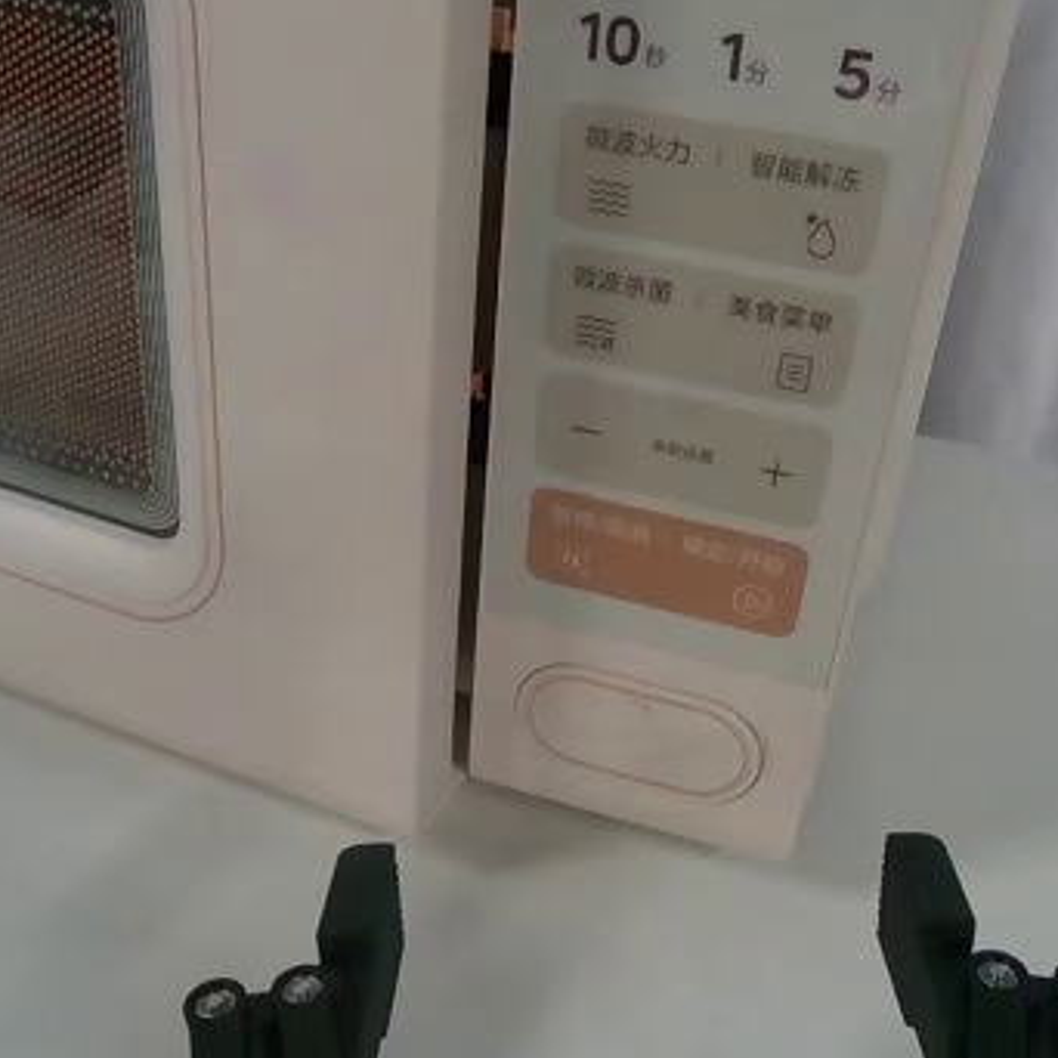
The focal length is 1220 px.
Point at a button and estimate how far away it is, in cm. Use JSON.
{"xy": [641, 737], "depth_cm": 27.5}
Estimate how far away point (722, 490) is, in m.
0.241
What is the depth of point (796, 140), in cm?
20.7
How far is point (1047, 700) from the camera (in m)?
0.372
